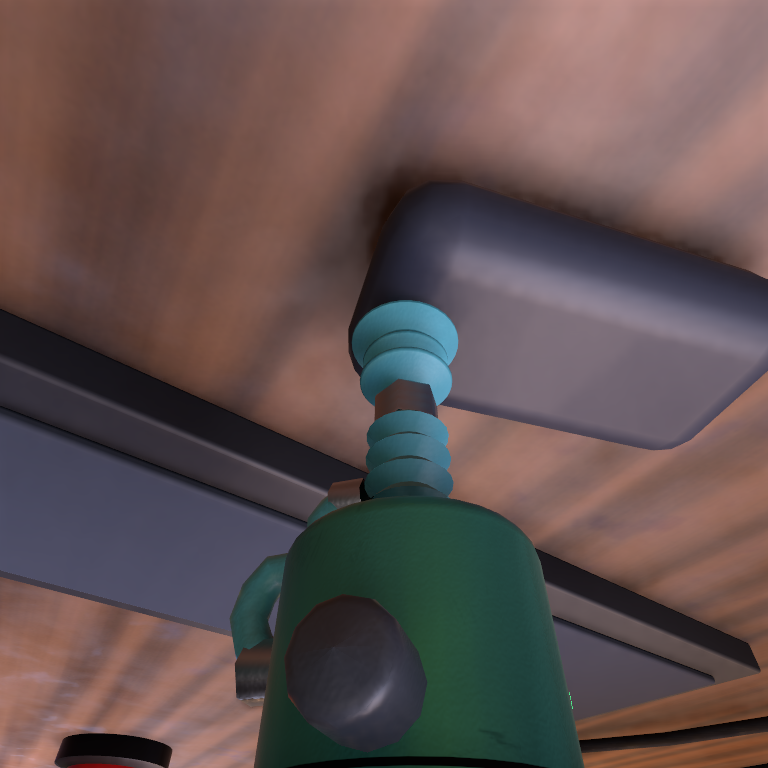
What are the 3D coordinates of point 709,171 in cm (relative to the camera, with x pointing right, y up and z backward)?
(7.9, 5.1, -12.8)

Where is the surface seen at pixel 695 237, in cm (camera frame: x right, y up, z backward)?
(8.2, 3.9, -14.0)

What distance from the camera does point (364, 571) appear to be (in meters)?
0.065

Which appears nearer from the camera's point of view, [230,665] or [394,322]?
[394,322]

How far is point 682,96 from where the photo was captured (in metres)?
0.117

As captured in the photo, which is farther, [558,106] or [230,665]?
[230,665]

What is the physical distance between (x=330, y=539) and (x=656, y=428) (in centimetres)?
11.2

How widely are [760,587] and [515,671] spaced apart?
0.300 metres

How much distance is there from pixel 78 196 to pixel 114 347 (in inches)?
2.00

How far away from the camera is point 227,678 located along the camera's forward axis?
1.295ft

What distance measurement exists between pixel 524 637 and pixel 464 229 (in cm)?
7.8

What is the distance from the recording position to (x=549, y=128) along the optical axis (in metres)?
0.122

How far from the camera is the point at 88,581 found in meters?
0.234

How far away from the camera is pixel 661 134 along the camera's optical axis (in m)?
0.122

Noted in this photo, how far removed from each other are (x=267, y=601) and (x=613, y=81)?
0.125 metres

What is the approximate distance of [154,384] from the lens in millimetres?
175

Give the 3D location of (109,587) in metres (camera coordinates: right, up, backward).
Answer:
(-0.123, -0.091, -0.238)

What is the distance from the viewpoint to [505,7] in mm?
106

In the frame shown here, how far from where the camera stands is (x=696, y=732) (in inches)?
17.38

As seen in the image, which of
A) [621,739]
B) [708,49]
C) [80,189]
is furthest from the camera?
[621,739]

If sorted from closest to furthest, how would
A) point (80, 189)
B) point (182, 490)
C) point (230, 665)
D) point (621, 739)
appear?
point (80, 189)
point (182, 490)
point (230, 665)
point (621, 739)

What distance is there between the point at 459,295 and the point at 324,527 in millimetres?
63

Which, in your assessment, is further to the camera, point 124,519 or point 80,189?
point 124,519
